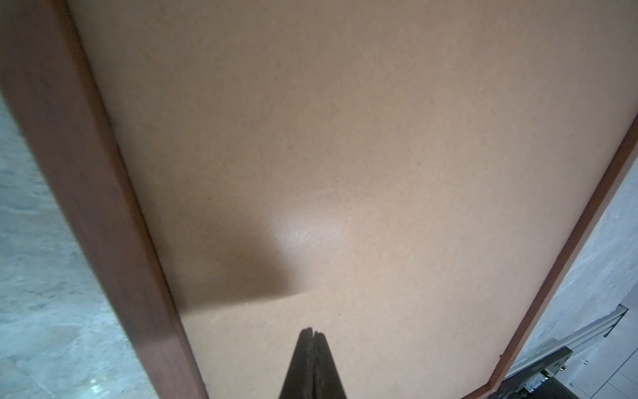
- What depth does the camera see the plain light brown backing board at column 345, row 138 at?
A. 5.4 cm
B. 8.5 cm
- B.
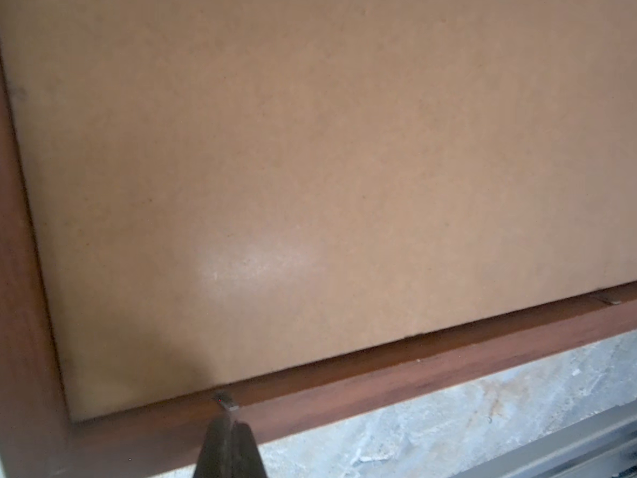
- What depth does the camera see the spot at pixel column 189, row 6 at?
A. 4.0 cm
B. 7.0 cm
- B.
